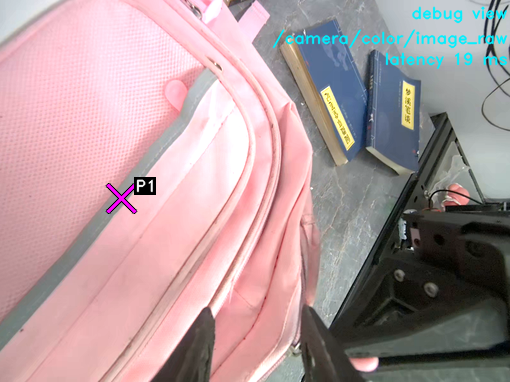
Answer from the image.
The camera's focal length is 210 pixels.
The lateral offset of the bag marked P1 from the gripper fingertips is 3.1 inches to the left.
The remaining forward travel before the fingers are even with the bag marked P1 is 2.0 inches.
